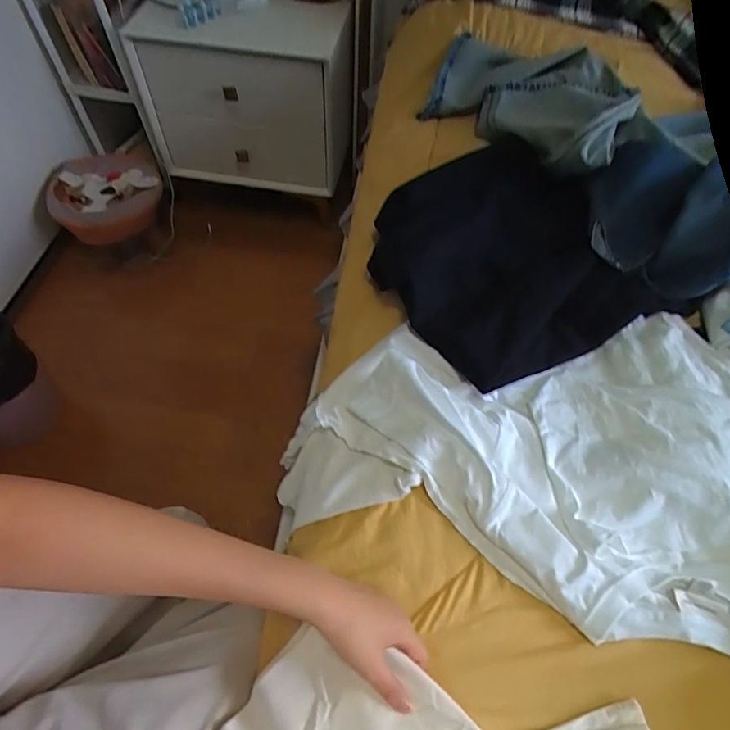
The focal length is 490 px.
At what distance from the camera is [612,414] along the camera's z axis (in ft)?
1.706

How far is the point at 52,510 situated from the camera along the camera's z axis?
302 mm

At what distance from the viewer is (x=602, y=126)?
632mm

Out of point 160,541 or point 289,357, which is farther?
point 289,357

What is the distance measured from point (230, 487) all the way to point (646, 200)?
85.3 cm

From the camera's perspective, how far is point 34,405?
100.4 centimetres

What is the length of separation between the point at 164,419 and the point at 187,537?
78.5 centimetres

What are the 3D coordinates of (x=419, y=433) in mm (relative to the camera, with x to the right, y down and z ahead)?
(55, 70, 496)

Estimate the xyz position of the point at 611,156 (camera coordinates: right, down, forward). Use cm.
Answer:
(32.8, -27.7, 65.5)

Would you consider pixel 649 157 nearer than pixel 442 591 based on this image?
No

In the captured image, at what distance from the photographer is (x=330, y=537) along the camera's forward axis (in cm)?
48.4

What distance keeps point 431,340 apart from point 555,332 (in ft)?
0.484

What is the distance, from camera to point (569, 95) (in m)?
0.722

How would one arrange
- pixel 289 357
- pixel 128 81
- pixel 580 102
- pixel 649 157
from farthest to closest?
pixel 128 81
pixel 289 357
pixel 580 102
pixel 649 157

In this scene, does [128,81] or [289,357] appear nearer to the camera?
[289,357]

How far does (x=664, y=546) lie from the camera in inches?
18.27

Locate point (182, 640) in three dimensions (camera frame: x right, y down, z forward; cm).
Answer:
(-17.2, 25.9, 45.6)

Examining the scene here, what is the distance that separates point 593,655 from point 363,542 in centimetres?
22.2

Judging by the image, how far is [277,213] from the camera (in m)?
1.327

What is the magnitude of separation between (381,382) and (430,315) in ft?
0.322

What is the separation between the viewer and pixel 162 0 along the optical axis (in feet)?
3.278

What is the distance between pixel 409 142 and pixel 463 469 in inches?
20.58

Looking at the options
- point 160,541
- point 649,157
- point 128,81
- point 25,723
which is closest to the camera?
point 160,541
